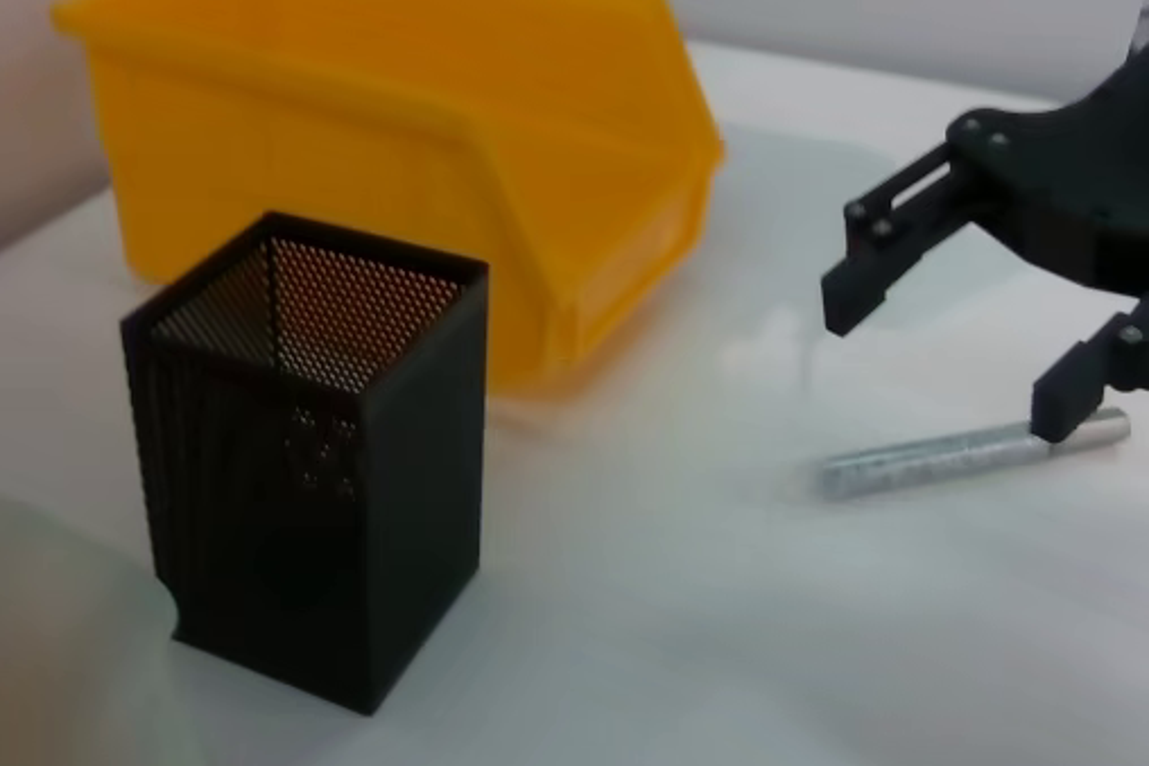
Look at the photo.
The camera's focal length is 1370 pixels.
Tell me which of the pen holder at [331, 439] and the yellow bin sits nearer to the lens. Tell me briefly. The pen holder.
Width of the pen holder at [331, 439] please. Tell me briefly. Around 3.8in across.
